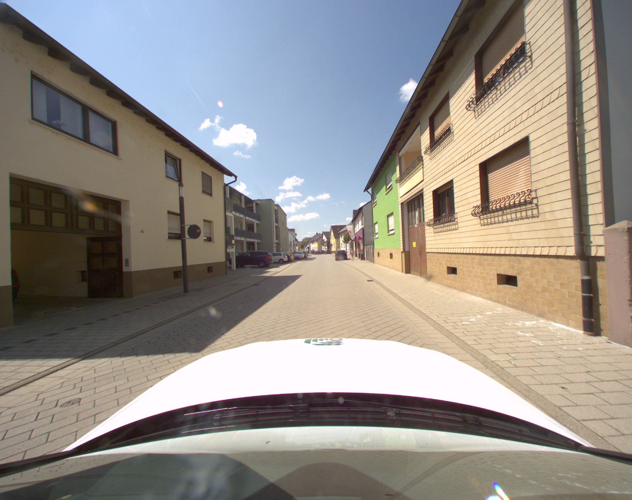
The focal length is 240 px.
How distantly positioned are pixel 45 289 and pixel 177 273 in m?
4.54

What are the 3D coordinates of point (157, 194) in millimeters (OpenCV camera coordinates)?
(-7156, -2328, 10417)

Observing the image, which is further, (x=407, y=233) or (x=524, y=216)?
(x=407, y=233)

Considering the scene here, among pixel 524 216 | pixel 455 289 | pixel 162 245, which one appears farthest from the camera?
pixel 162 245

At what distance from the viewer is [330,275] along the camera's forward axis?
14.9 meters

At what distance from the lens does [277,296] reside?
8.28 metres

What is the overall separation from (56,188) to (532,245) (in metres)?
12.2

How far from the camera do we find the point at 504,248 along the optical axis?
5.46 metres

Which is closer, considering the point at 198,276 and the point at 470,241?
the point at 470,241

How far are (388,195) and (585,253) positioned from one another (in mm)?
13015

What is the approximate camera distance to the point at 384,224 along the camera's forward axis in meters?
17.7

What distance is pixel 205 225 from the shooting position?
14.6m

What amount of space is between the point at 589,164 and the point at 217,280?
49.0 feet

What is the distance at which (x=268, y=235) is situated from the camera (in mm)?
39592

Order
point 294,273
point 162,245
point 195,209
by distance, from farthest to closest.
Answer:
point 294,273 → point 195,209 → point 162,245

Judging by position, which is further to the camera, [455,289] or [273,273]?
[273,273]

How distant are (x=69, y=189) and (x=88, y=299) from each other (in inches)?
166

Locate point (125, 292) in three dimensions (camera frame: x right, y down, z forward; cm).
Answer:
(-735, 162, 890)

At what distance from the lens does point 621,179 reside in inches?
137

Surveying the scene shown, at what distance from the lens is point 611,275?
3.34 metres

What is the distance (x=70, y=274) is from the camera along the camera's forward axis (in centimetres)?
939

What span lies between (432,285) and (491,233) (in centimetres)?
344

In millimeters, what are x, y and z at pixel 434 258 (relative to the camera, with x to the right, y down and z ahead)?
(4473, 369, 9287)
